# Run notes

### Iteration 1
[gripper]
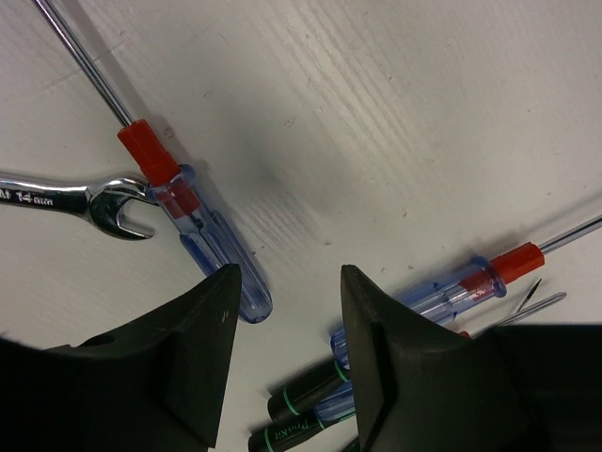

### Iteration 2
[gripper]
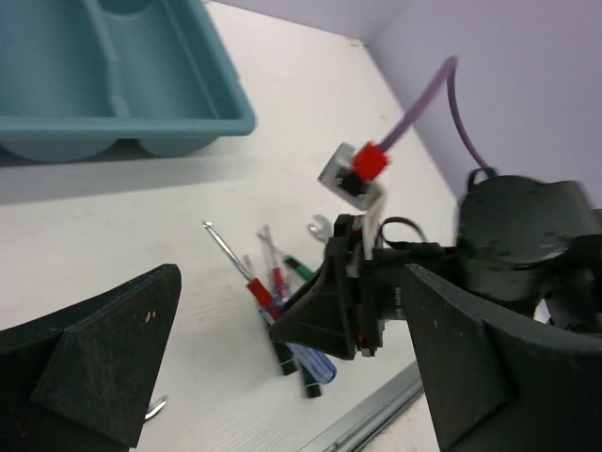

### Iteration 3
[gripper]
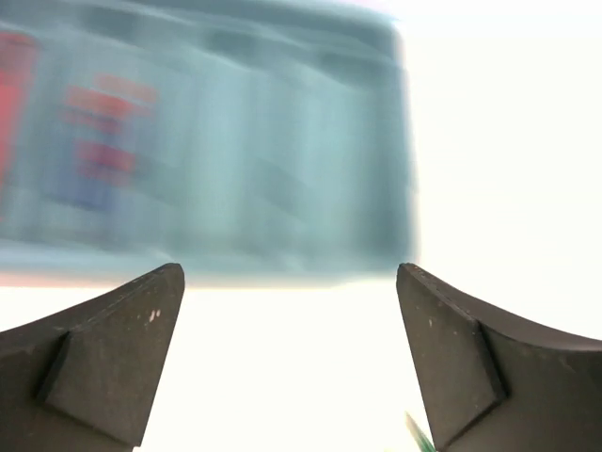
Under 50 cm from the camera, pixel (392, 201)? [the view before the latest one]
No

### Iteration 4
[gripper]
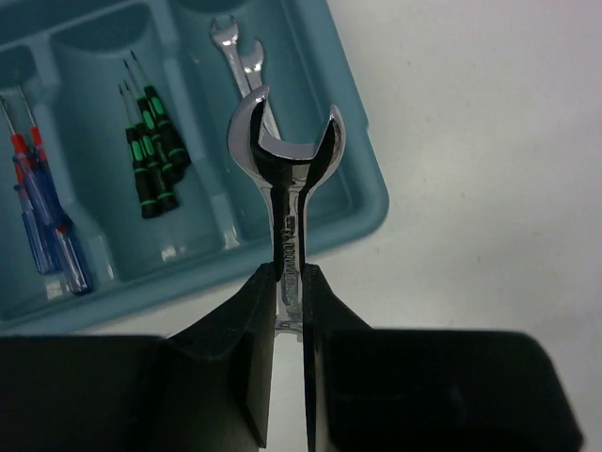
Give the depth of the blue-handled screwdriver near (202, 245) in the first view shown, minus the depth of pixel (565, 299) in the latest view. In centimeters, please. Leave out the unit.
-20
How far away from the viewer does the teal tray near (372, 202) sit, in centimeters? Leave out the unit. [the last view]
28
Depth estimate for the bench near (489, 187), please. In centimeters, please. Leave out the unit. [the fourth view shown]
36
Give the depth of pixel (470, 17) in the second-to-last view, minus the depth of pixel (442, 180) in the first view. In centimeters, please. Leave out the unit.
30
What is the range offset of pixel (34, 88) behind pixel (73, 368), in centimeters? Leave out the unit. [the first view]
8
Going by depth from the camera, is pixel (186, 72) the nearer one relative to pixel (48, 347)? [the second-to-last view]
No
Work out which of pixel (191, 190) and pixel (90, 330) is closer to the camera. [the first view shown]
pixel (191, 190)
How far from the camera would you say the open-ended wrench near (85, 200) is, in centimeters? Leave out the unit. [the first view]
14
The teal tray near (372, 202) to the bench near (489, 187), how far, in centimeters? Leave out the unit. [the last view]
16
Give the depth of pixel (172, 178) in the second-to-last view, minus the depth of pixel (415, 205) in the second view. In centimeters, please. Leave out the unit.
-33
